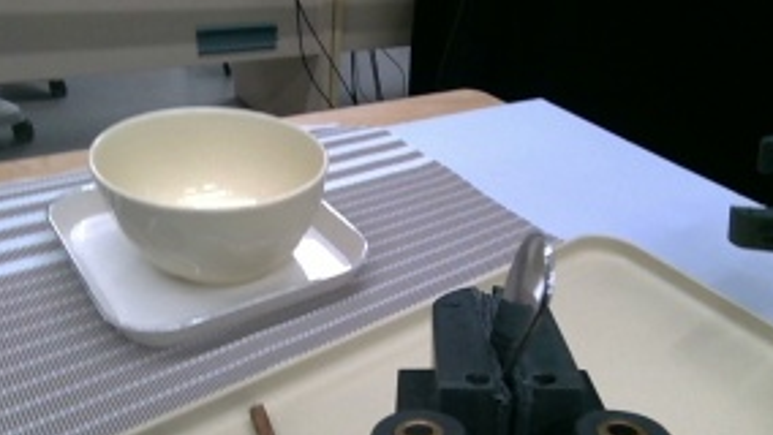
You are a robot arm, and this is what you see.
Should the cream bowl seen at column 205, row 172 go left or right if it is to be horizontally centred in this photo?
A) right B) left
A
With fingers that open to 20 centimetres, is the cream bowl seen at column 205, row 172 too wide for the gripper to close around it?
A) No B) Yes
A
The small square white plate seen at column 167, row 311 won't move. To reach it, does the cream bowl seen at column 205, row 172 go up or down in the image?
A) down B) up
A
